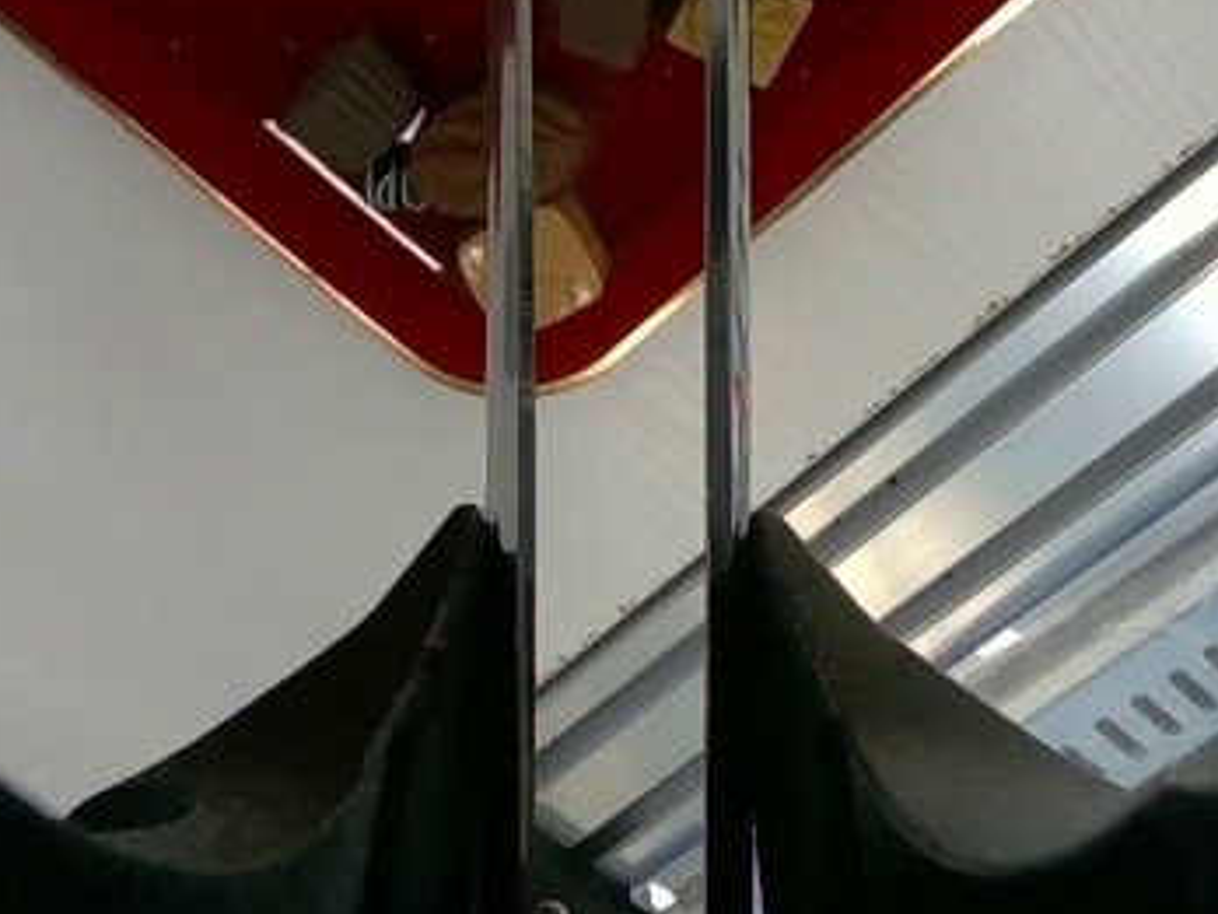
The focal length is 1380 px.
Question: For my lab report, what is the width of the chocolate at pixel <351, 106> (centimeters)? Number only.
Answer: 2.0

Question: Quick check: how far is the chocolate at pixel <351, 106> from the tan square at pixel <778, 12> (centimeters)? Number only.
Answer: 7.9

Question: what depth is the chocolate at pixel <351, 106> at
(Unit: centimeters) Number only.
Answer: 25.0

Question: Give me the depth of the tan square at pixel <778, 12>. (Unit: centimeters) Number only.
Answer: 23.7

